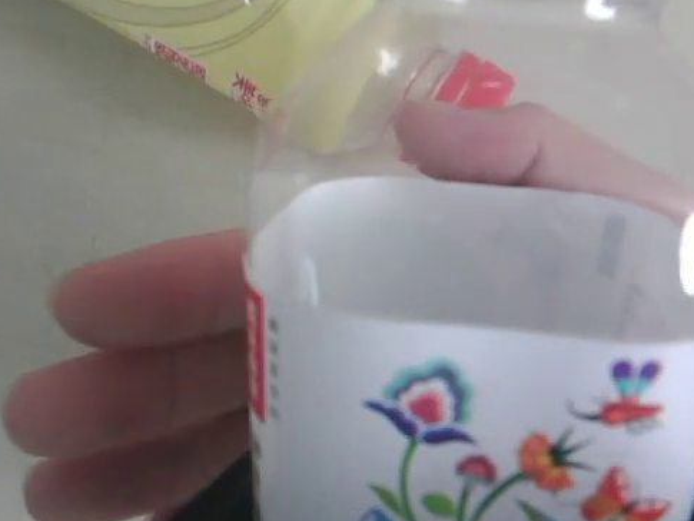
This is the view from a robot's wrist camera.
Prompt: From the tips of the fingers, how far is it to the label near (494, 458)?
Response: My estimate: 2.0 inches.

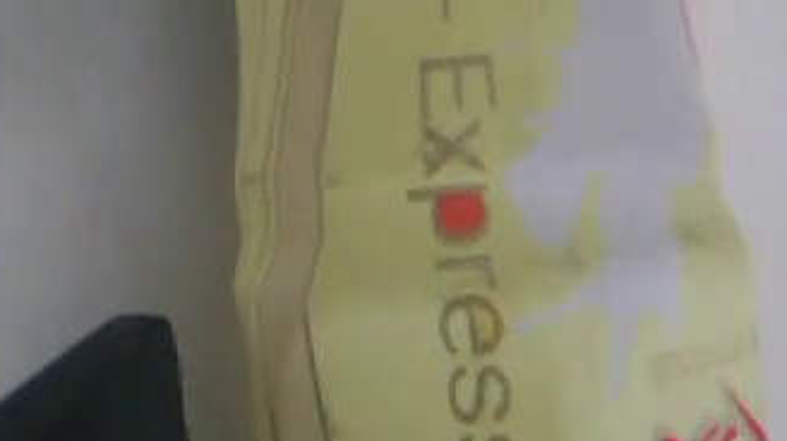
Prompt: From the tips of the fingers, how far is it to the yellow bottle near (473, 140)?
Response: My estimate: 1.1 inches.

